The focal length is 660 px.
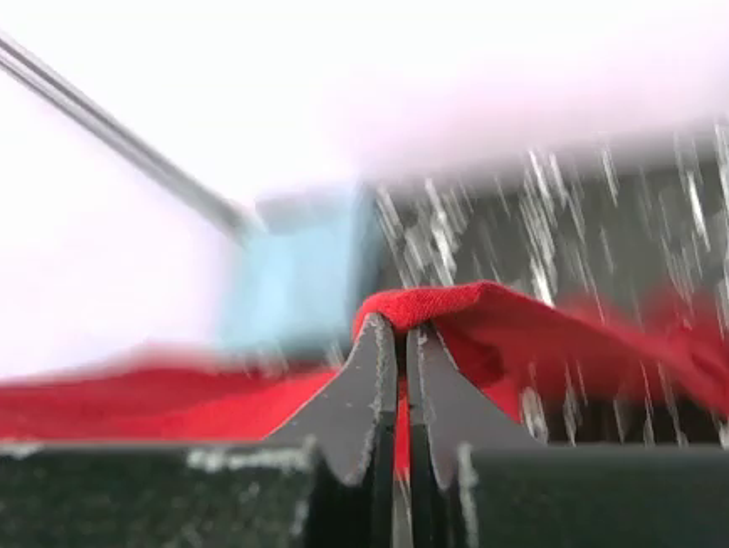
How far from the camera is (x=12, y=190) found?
33.99 inches

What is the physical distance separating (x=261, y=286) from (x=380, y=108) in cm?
35.6

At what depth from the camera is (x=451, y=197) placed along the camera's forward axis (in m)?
0.903

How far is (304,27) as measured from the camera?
27.50 inches

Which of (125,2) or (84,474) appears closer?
(84,474)

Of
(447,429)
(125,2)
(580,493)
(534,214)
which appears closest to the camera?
(580,493)

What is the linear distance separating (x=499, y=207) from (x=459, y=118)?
136mm

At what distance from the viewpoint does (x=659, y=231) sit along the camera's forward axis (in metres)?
0.692

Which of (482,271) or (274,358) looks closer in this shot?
(482,271)

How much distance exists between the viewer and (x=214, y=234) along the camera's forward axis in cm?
110.8

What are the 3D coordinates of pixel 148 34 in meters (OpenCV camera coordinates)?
(-0.250, -0.279, 0.768)

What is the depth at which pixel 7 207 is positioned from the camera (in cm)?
85.9

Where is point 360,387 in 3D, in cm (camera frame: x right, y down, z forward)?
(-0.1, 1.7, 10.3)

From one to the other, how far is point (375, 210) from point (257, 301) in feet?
0.728

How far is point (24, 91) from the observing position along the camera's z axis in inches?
34.63

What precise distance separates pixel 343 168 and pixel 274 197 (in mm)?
168

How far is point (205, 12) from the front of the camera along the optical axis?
0.714 m
